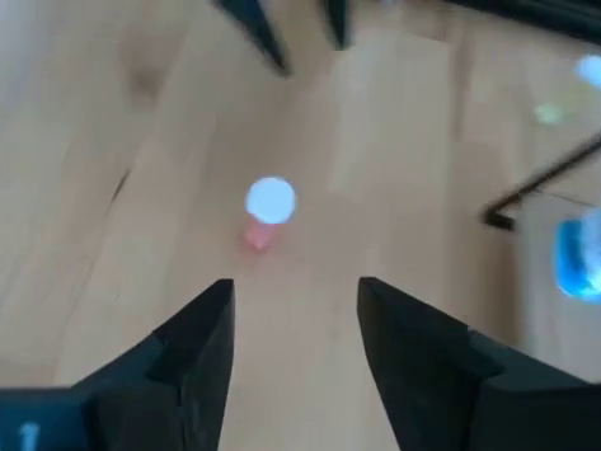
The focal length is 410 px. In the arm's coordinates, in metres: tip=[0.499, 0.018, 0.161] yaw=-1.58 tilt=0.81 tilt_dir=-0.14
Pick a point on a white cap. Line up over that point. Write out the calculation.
White cap: pixel (271, 196)
Going straight down, the gripper lands at: (243, 367)
Gap right in the picture ≈ 0.007 m
Gap up in the picture ≈ 0.084 m
Picture right, in the arm's axes = (cos(yaw), sin(yaw)) = (cos(-1.58), sin(-1.58)) = (-0.009, -1.000)
Picture up, in the arm's axes = (-sin(yaw), cos(yaw)) = (1.000, -0.009)
Move = gap right × picture right + gap up × picture up = 0.007 × (-0.009, -1.000) + 0.084 × (1.000, -0.009) = (0.084, -0.008) m
Goal = tip + move = (0.499, 0.018) + (0.084, -0.008) = (0.583, 0.010) m
Distance to move = √(0.084² + (-0.008)²) = 0.084 m
Already lined up (within 0.02 m)? 0.084 ≥ 0.02, so no
